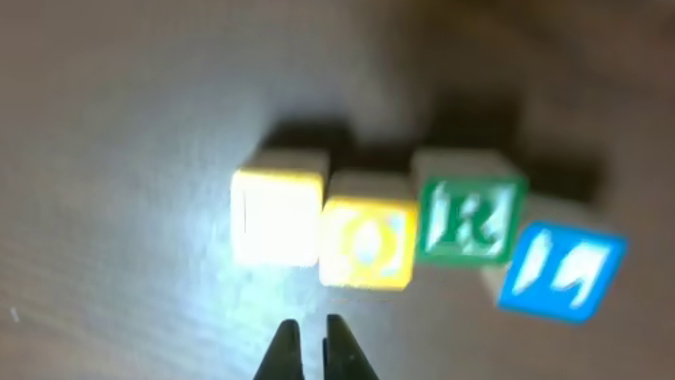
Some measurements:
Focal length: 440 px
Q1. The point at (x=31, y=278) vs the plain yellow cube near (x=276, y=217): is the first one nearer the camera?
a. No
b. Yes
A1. a.

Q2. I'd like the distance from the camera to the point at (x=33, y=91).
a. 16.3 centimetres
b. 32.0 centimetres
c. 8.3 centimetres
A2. a.

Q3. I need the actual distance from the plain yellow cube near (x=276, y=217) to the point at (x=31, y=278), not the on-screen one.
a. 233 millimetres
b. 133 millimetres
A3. b.

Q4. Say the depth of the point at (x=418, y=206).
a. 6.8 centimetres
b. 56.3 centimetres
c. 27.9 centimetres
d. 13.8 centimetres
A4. d.

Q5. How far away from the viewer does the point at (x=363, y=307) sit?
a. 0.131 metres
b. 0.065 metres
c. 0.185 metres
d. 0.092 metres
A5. c.

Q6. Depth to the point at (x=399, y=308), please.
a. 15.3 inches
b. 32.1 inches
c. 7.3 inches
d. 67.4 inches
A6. c.

